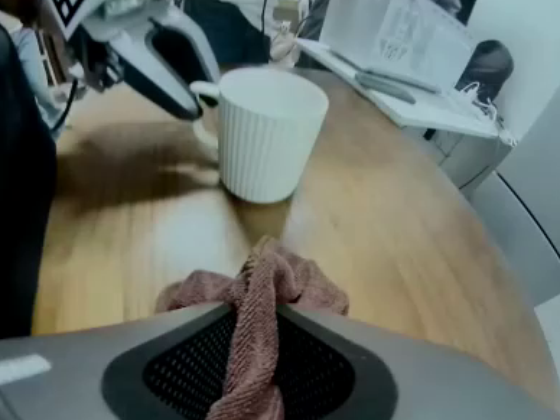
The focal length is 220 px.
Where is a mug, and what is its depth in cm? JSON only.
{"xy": [256, 171], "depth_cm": 18.6}
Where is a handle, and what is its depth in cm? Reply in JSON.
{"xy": [201, 88], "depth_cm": 18.8}
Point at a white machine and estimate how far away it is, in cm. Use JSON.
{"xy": [146, 28], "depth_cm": 15.5}
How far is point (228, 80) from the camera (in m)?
0.17
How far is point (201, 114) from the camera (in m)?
0.20
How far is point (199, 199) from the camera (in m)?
0.21
